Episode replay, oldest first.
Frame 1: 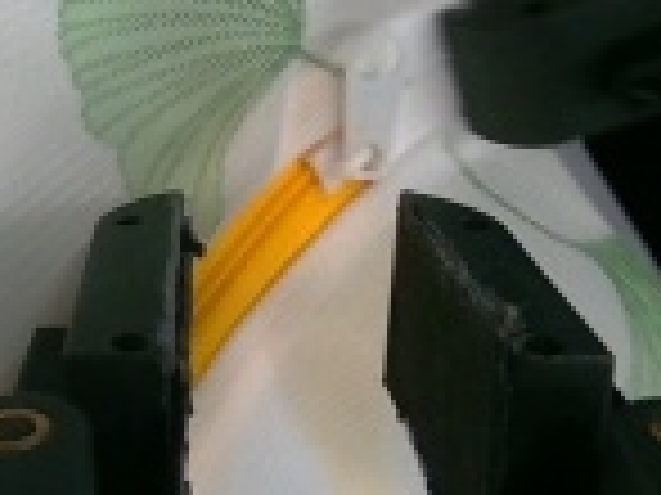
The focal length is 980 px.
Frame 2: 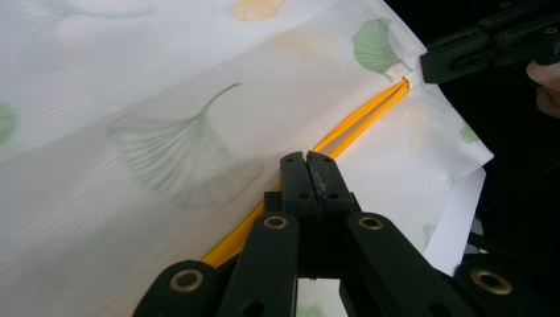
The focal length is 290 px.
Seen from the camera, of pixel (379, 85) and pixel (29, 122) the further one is pixel (379, 85).
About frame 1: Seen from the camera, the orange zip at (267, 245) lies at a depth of 12.8cm.
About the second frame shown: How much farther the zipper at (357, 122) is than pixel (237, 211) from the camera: 5.9cm.
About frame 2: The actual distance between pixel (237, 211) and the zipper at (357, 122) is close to 10.1cm.
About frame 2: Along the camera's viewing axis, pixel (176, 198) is 11.0cm out.
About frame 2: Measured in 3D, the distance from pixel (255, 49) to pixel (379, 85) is 9.5cm.
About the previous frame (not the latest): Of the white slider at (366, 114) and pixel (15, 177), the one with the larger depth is the white slider at (366, 114).
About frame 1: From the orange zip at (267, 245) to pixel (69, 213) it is 3.4cm.
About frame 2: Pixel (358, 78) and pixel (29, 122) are 17.3cm apart.
